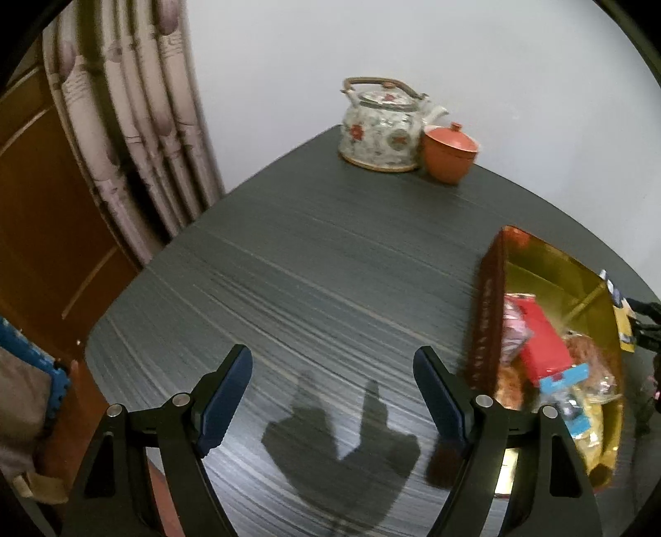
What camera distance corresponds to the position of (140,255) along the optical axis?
2.193 ft

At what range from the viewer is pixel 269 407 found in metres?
0.155

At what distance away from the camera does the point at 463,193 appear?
31.9 cm

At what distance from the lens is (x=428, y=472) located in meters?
0.125

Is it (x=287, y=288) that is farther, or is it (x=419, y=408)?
(x=287, y=288)

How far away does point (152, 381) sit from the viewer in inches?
6.18

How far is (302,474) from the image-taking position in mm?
127

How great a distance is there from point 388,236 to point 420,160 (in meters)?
0.177

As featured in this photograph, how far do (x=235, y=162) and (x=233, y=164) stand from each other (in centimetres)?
1.5

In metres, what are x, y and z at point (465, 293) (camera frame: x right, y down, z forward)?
(0.126, 0.014, 0.215)

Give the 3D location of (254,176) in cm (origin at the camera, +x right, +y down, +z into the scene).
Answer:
(-10.9, -14.5, 33.0)

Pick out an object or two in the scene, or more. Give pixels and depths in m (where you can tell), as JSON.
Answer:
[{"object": "red packet", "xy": [543, 343], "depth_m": 0.144}, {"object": "floral teapot", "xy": [381, 128], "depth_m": 0.289}, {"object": "orange lidded cup", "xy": [450, 152], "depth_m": 0.278}, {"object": "box", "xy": [486, 313], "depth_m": 0.177}, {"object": "wooden door", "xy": [37, 206]}]

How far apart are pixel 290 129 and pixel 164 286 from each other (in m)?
0.505

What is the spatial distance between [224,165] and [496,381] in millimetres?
917

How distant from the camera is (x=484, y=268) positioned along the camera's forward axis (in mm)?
217

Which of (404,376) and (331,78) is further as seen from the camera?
(331,78)

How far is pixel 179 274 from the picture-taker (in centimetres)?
22.3
